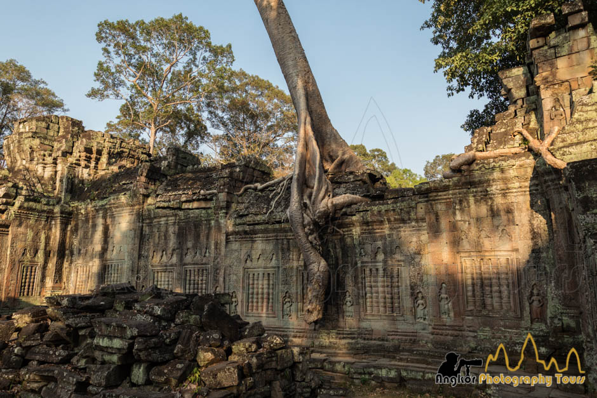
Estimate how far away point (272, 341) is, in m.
5.31
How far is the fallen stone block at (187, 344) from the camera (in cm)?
496.5
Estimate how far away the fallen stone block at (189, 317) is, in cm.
535.2
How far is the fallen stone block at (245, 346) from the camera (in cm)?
503.5
